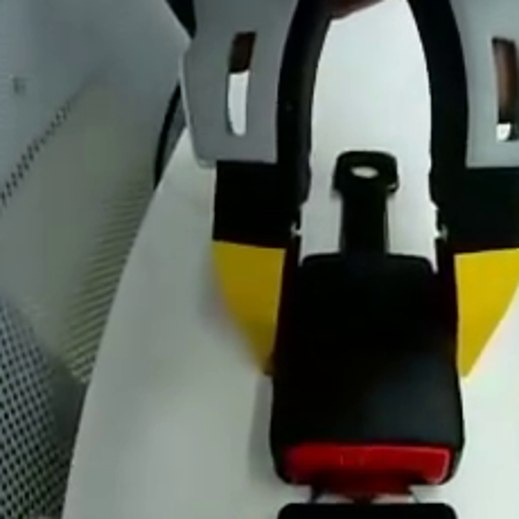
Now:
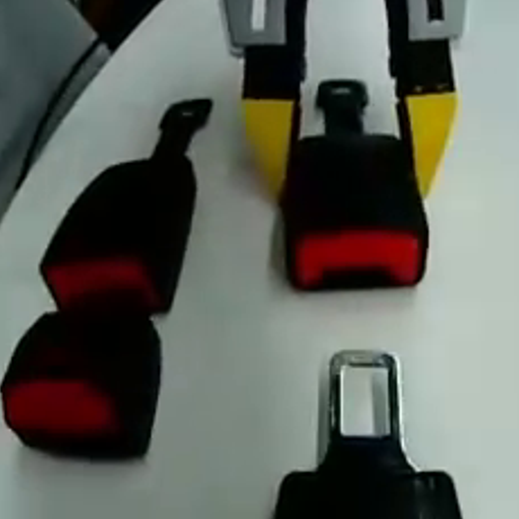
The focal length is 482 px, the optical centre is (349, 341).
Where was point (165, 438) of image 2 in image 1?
out of view
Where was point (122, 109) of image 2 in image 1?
hidden
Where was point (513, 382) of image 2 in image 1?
out of view
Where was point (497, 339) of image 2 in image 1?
out of view
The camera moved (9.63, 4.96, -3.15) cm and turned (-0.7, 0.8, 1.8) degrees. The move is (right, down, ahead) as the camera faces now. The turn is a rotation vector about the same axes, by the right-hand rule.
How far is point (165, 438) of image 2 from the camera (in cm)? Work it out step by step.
Match in image 1: out of view, so can't triangulate
Estimated depth ≈ 15.4 cm
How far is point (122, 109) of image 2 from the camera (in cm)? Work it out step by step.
Match in image 1: hidden, so can't triangulate
Estimated depth ≈ 26.6 cm
